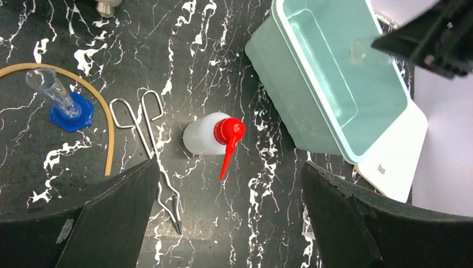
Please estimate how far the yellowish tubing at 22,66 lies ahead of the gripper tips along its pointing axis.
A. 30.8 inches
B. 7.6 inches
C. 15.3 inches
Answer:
B
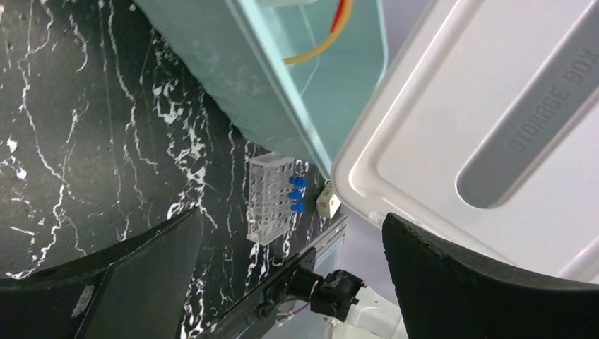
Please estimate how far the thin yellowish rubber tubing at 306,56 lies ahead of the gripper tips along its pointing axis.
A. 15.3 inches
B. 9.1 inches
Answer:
B
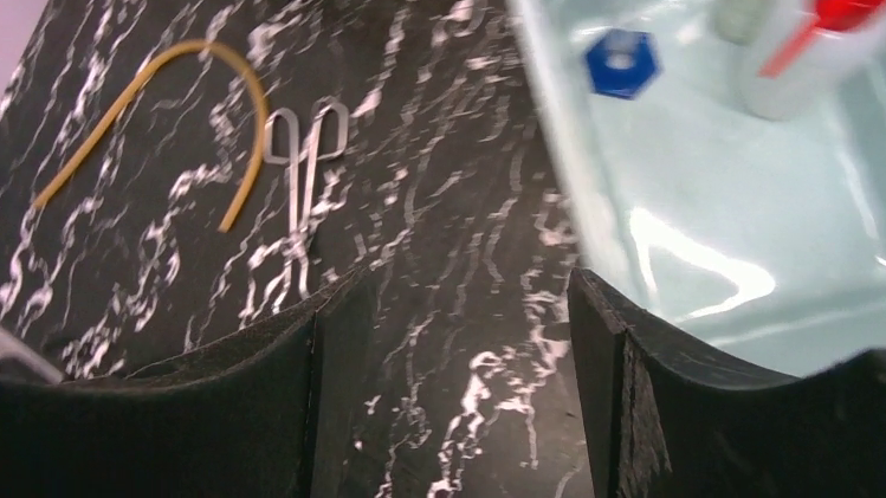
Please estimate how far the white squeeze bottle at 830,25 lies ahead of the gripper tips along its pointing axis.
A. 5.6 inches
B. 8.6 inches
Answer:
A
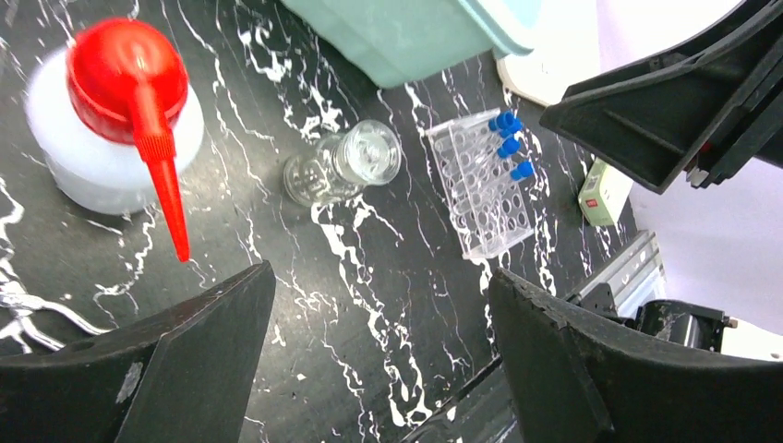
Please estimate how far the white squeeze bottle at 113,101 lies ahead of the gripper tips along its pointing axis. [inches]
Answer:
0.8 inches.
